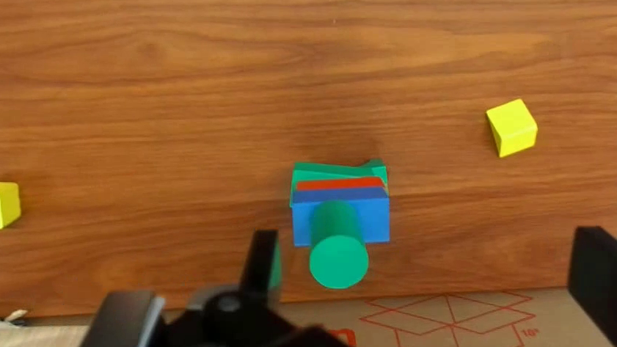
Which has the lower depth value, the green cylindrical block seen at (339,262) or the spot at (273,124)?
The green cylindrical block seen at (339,262).

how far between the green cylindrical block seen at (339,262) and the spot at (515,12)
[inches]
10.1 in.

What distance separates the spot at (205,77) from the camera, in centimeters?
42.3 cm.

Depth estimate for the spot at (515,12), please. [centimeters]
40.6 cm.

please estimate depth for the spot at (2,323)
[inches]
18.4 in.

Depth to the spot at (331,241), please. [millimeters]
272 mm.

